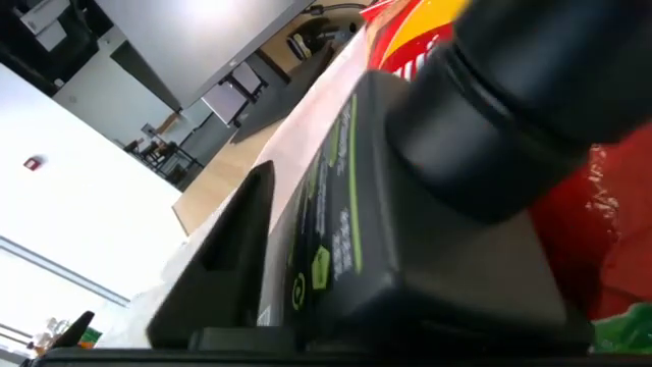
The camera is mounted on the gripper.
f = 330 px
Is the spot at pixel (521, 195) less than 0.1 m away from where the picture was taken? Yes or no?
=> yes
